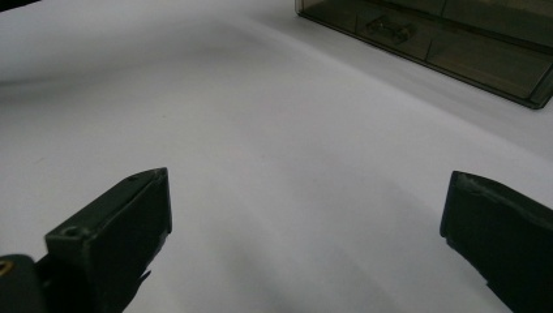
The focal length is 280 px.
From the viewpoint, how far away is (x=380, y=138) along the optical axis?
180mm

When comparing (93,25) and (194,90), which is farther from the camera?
(93,25)

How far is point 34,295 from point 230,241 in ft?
0.338

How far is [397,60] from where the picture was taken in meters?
0.233

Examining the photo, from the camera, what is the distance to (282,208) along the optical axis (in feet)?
0.511

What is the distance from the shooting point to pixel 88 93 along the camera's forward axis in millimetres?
256

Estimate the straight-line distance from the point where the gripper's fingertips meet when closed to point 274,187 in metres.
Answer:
0.056

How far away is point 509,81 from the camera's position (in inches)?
7.25

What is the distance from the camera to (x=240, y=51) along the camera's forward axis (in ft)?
0.893

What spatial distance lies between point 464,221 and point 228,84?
205 mm

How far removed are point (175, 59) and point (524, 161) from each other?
0.285 m

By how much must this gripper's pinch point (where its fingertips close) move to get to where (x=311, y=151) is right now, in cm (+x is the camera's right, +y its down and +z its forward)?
(1.3, -0.9, 6.8)

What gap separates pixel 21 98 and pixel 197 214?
0.235 metres

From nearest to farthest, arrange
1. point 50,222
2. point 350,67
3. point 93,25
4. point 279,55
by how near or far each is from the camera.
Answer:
point 50,222, point 350,67, point 279,55, point 93,25

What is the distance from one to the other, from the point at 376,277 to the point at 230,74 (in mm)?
195

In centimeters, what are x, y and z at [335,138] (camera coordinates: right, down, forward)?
(3.9, -1.1, 18.5)

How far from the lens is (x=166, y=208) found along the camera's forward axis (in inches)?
3.39

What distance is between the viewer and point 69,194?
0.589ft

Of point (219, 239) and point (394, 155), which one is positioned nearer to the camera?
point (219, 239)

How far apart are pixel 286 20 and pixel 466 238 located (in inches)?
11.45

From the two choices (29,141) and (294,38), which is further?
(294,38)

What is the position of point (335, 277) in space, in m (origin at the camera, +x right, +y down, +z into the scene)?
(0.027, 0.055, 0.129)

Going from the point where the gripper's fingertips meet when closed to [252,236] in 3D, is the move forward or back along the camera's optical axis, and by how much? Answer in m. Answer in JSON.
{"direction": "forward", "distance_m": 0.035}

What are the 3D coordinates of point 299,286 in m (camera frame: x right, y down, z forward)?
(0.010, 0.059, 0.129)

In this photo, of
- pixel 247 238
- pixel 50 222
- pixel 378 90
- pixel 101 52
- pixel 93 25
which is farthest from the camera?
pixel 93 25

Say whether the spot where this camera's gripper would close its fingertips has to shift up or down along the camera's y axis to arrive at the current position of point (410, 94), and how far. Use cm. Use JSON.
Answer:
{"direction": "up", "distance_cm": 5.1}

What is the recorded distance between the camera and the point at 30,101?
0.847 feet
